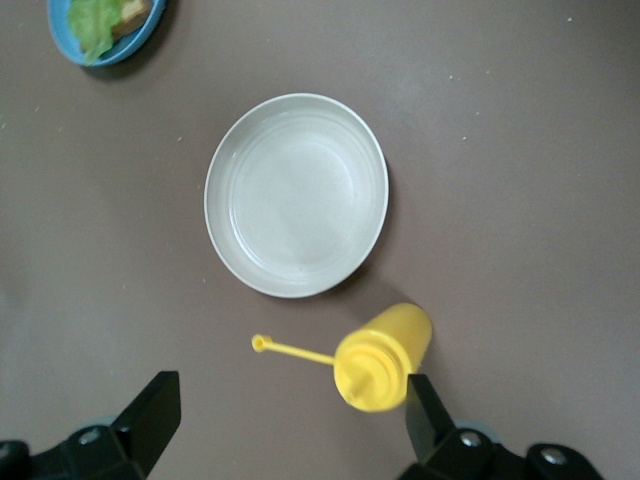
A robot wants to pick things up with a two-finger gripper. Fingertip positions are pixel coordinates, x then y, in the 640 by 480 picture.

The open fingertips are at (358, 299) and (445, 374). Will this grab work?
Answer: No

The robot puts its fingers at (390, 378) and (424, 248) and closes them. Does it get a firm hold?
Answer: No

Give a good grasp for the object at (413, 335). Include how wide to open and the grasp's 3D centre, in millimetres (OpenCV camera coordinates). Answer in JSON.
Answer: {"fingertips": [[339, 322], [421, 399]], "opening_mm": 68, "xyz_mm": [35, 74, 242]}

